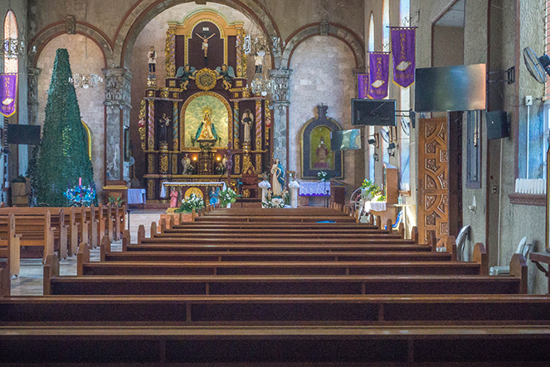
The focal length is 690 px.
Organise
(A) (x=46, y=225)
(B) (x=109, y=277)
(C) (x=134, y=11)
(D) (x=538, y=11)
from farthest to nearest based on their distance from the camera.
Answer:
(C) (x=134, y=11) > (A) (x=46, y=225) > (D) (x=538, y=11) > (B) (x=109, y=277)

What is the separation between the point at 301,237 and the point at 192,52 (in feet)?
62.9

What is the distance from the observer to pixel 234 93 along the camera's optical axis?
25.4m

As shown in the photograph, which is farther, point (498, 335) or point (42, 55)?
point (42, 55)

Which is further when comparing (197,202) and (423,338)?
(197,202)

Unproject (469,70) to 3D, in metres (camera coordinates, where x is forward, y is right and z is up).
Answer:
(8.71, 2.46, 1.44)

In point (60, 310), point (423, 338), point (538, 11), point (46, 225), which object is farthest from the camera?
point (46, 225)

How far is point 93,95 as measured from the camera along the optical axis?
2190 cm

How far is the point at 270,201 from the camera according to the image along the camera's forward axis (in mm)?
19529

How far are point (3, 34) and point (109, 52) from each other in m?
3.16

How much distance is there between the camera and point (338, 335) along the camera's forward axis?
266 cm

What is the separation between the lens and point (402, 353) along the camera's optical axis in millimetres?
2768

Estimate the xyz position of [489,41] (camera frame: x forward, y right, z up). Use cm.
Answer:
(857, 267, 178)

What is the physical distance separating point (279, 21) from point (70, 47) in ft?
22.0

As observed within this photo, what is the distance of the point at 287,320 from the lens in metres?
3.59

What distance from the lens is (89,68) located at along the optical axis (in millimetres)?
21851

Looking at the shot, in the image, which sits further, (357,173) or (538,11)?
(357,173)

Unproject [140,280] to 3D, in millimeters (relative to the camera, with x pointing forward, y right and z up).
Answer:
(4202, -819, -588)

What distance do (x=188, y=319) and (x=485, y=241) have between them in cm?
602

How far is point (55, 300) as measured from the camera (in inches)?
137

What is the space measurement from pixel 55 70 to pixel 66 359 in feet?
53.3

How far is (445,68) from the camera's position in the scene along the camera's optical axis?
8947 millimetres

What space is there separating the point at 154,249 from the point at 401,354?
3.80m
